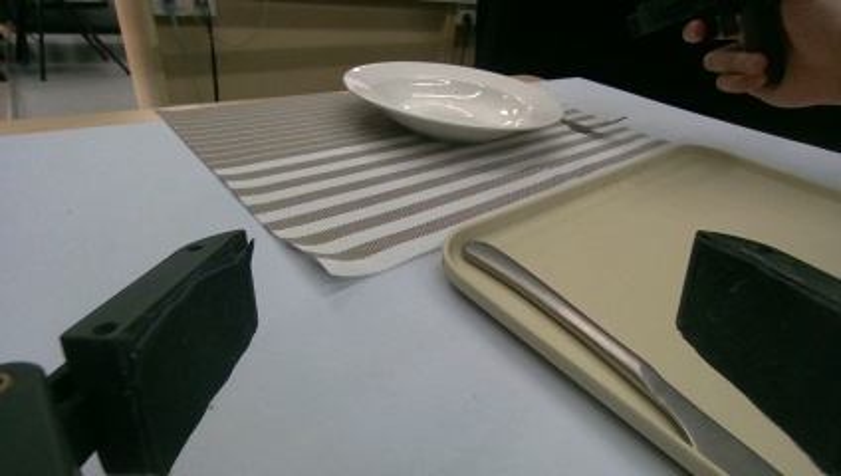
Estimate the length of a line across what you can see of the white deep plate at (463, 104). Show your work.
Physical size ≈ 19.2 cm
Opposite edges: (346, 87), (558, 119)
Apparent size = √((558 - 346)² + (119 - 87)²) = 214 px
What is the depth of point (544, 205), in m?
0.293
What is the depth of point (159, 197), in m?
0.258
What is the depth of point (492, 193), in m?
0.318
